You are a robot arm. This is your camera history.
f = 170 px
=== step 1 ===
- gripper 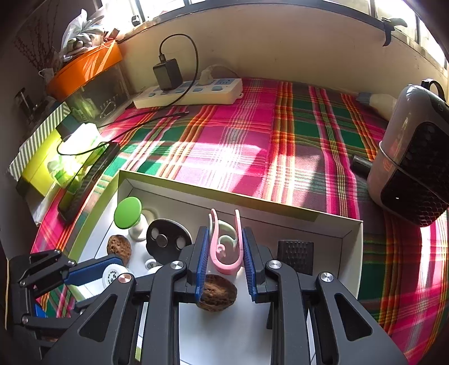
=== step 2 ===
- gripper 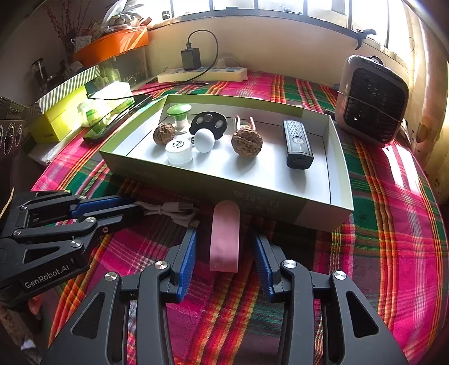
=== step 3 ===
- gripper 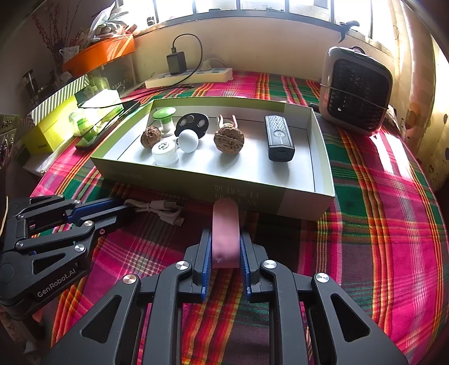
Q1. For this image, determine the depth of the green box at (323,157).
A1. 135 millimeters, roughly.

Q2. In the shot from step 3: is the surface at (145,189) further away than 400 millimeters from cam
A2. nope

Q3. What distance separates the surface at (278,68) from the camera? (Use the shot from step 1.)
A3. It's 304 millimeters away.

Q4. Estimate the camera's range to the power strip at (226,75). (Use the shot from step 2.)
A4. That's 356 millimeters.

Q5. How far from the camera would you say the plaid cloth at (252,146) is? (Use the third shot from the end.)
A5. Looks like 205 millimeters.

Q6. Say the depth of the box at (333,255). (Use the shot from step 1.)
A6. The depth is 115 millimeters.

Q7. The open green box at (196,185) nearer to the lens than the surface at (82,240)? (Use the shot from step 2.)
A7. nope

